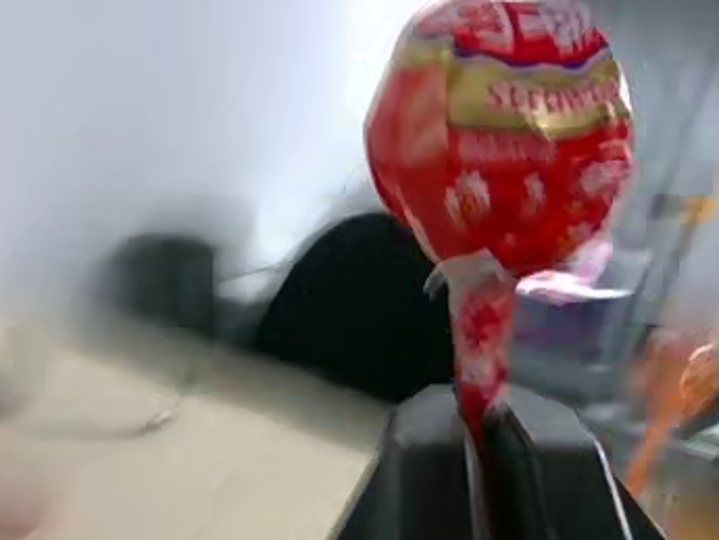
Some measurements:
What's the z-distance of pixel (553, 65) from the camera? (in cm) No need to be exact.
9 cm

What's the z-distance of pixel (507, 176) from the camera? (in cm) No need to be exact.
8 cm

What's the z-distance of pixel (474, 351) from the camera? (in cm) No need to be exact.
9 cm

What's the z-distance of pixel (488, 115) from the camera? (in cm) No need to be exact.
9 cm

